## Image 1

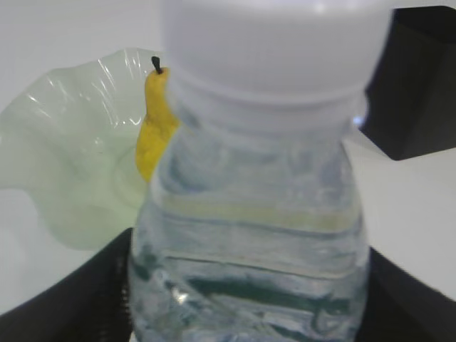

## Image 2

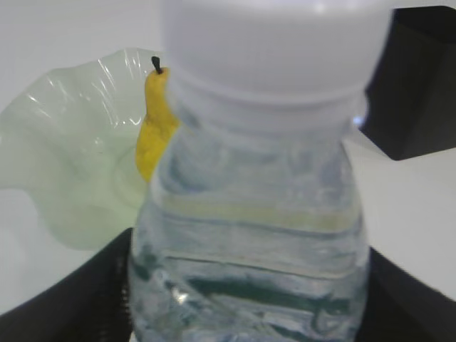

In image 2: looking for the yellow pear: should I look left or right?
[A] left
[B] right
[A] left
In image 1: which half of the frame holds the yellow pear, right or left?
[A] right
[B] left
[B] left
